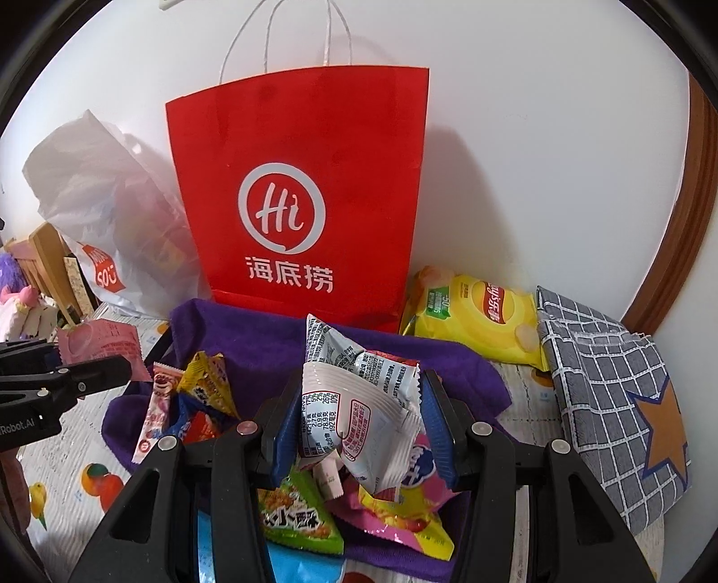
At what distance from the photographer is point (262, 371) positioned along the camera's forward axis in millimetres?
271

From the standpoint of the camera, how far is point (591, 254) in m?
0.303

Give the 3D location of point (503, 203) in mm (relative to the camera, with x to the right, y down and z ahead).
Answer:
(172, -126, 295)

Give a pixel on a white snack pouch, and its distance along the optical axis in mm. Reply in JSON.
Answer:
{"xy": [355, 404], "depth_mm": 92}

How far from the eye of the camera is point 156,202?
247mm

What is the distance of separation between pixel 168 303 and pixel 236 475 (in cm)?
32.7

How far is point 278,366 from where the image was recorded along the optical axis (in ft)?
0.906

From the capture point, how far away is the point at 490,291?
311 millimetres

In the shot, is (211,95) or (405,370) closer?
(405,370)

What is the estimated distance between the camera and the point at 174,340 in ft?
0.864

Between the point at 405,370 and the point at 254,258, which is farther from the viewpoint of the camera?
the point at 254,258

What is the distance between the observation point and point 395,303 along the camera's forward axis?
253 millimetres

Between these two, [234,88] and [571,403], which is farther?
[571,403]

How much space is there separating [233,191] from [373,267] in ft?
0.462

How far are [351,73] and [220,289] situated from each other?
10.35 inches

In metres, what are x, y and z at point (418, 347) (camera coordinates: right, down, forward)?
(0.053, 0.042, 0.269)

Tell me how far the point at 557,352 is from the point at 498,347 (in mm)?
68

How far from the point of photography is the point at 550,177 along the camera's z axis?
0.849 ft
